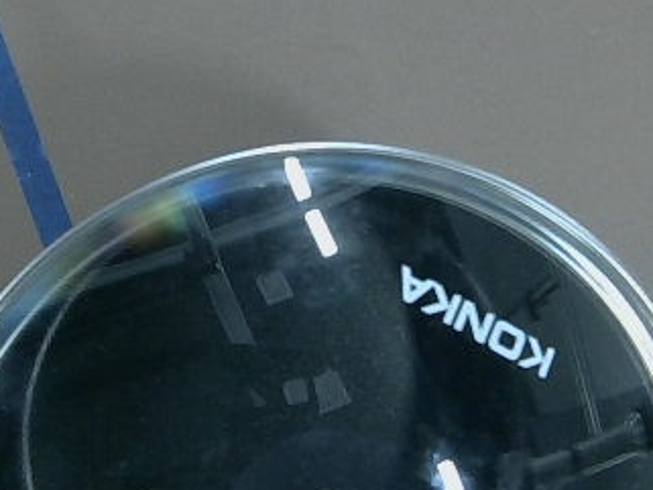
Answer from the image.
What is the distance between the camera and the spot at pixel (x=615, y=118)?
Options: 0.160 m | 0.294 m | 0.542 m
0.294 m
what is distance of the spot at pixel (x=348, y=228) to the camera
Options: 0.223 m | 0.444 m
0.223 m
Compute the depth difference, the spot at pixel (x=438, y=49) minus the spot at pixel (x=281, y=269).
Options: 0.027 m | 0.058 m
0.058 m
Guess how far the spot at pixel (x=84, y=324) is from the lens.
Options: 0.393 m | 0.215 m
0.215 m
